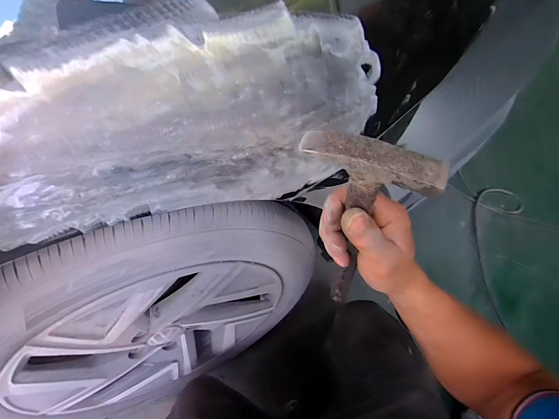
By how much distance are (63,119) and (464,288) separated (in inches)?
45.29

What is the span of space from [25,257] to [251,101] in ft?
0.933

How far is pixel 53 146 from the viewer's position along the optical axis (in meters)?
0.217

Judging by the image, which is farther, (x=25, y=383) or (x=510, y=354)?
(x=25, y=383)

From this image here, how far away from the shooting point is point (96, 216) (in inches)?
10.71

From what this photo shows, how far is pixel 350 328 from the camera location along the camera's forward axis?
82.3 centimetres

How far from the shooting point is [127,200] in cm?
27.7

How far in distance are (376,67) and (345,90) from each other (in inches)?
1.62

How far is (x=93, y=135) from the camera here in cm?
22.4

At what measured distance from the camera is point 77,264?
13.74 inches

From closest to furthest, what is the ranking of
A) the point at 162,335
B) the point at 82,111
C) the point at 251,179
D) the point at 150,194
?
1. the point at 82,111
2. the point at 150,194
3. the point at 251,179
4. the point at 162,335

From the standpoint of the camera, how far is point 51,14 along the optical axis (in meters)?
0.186

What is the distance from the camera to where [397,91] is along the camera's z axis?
38.0cm

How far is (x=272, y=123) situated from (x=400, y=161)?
0.128 m

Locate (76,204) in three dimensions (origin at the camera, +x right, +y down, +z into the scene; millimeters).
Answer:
(-157, -4, 255)

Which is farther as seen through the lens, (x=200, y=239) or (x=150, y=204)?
(x=200, y=239)

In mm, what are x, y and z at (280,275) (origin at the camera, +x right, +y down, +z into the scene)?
(1, 125, 621)

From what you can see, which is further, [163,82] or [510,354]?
[510,354]

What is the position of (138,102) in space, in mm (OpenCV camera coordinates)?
(-98, -74, 227)

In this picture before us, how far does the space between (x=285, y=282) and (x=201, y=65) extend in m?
0.492

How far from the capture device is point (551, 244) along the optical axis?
3.051 ft

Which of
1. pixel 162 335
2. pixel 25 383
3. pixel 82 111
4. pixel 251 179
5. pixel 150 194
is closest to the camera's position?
pixel 82 111

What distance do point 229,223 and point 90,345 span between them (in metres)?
0.277
